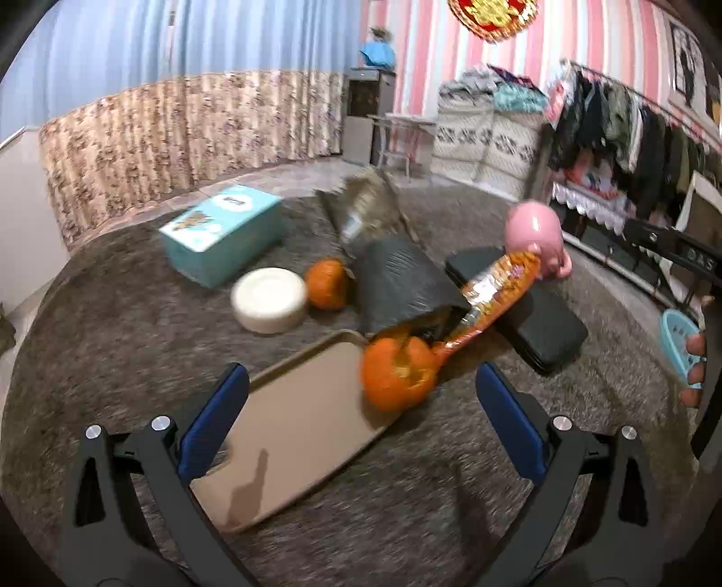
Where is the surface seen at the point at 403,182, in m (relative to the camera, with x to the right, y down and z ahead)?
(0.358, -0.889, 2.229)

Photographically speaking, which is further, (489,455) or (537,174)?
(537,174)

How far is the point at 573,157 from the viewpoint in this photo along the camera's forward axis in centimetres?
138.2

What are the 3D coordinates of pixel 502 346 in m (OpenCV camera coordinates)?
(0.114, 0.047, 0.202)

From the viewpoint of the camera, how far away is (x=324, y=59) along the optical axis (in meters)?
2.017

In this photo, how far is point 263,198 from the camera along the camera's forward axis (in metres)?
0.261

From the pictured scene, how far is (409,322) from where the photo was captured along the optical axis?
0.538ft

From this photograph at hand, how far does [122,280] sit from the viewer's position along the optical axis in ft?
0.705

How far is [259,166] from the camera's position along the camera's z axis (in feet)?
7.518

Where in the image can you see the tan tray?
[293,446]

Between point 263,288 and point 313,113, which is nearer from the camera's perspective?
point 263,288

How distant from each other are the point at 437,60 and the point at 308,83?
1.229 meters

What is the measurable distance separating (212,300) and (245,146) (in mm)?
2408

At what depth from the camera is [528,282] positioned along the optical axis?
197 millimetres

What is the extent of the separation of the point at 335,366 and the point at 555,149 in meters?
1.945

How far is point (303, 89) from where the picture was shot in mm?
2095

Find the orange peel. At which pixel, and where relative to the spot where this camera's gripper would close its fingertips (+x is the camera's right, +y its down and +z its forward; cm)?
(396,372), offset (1.9, 0.9, 1.0)

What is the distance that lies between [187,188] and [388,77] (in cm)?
209.7
